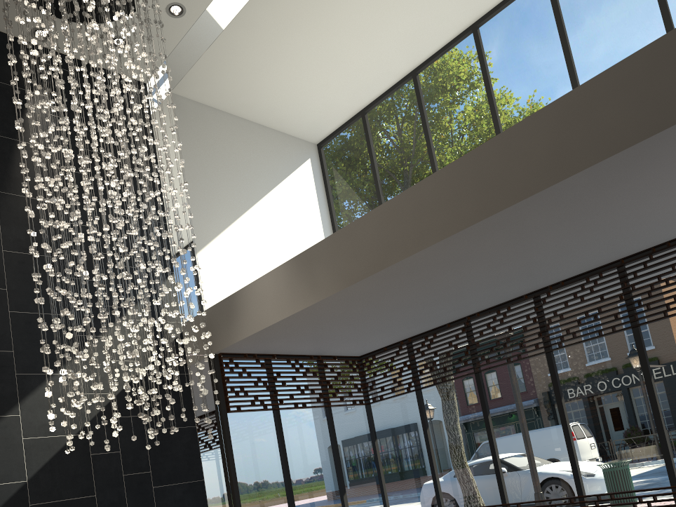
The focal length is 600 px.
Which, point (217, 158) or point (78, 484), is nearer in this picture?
point (78, 484)

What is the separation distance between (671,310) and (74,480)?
17.9 feet

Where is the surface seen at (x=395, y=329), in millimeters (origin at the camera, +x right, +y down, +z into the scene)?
(661, 860, 6899)

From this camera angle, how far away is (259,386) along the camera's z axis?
260 inches

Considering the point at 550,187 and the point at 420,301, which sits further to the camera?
the point at 420,301

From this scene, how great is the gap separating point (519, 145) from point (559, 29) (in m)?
3.13

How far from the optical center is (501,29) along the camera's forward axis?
23.9 feet

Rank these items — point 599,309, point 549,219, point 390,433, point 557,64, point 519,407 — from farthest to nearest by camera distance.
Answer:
point 390,433, point 557,64, point 519,407, point 599,309, point 549,219

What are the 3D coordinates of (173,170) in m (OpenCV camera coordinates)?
(-1.84, -0.90, 7.15)

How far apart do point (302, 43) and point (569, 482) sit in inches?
215

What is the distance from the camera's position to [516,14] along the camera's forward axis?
7176mm

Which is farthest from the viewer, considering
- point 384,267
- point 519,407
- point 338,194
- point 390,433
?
point 338,194

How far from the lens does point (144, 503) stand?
17.3 ft

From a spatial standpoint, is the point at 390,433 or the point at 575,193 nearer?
the point at 575,193

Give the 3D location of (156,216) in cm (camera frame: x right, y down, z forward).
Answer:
(-164, -32, 567)

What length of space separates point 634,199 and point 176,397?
4398 millimetres

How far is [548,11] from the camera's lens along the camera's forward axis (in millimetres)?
6901

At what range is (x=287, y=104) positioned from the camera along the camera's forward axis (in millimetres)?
8210

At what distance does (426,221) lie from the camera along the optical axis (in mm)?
4649

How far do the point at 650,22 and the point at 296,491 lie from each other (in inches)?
226

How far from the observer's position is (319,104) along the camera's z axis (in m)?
8.35

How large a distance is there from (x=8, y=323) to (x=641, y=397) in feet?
18.7

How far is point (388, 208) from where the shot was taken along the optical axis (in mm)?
4926
